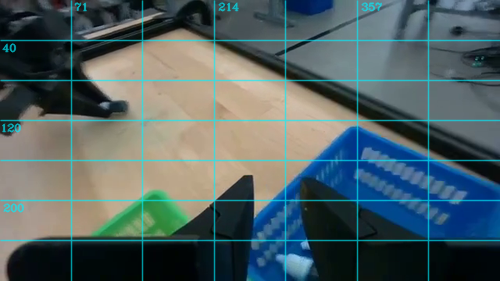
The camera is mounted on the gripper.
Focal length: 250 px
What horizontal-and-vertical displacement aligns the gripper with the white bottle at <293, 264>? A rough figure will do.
right: 2cm / down: 9cm
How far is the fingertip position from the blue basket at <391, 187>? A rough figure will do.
16cm
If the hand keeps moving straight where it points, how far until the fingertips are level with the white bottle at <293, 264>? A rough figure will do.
5cm
